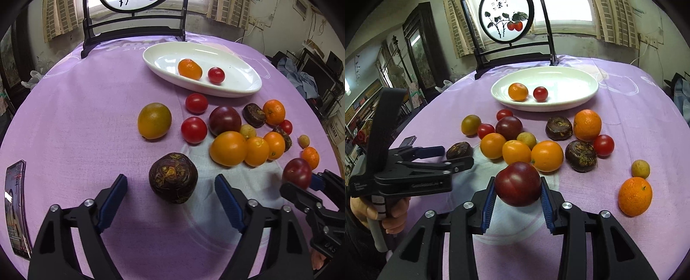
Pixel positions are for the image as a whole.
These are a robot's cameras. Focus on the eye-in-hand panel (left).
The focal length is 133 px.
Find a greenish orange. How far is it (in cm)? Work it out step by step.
Pixel: (154, 120)
Opposite edges: (151, 103), (158, 138)
Apparent size = sqrt((158 - 151)^2 + (138 - 103)^2) = 36 px
Physical size: about 3.9 cm
Depth = focal length * physical size / apparent size = 133 * 3.9 / 36 = 14.4 cm
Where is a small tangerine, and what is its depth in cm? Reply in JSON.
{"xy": [190, 69], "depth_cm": 18.9}
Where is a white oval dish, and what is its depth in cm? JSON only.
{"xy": [237, 91], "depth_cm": 16.2}
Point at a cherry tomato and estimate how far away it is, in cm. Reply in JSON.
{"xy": [216, 74], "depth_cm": 20.1}
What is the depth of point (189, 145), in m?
0.152
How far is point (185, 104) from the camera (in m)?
0.174
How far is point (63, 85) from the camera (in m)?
0.205
